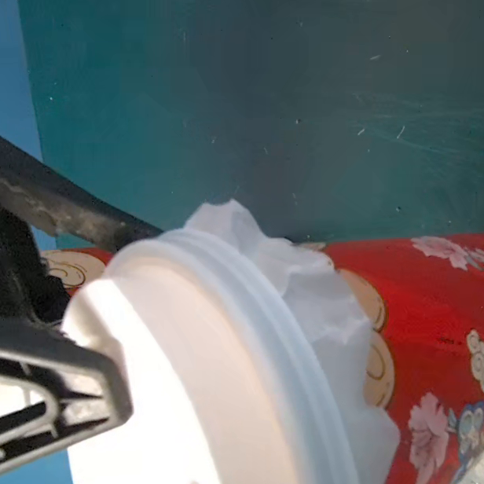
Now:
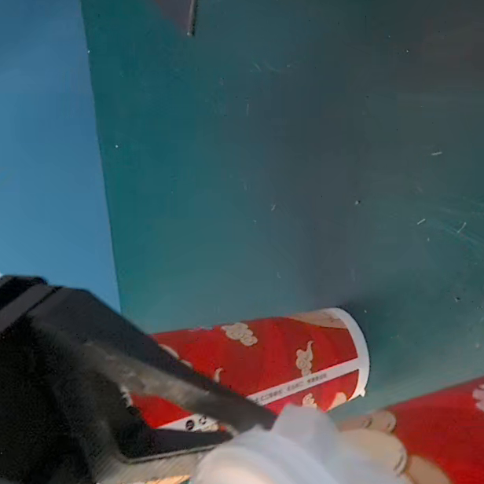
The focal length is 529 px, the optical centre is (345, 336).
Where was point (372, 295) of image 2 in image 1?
[315, 218]
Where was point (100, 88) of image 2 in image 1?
[33, 38]
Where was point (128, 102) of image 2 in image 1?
[62, 49]
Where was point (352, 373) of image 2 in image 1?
hidden
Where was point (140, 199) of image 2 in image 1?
[78, 152]
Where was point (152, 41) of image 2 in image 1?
out of view
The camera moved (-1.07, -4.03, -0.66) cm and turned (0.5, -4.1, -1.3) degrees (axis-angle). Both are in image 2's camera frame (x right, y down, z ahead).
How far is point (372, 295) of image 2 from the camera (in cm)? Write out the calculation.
Match in image 1: (315, 218)
Lens distortion: small, but non-square pixels can throw off triangulation
Depth ≈ 32.7 cm
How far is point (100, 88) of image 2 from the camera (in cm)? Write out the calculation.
Match in image 1: (33, 38)
Lens distortion: small, but non-square pixels can throw off triangulation
Depth ≈ 62.6 cm
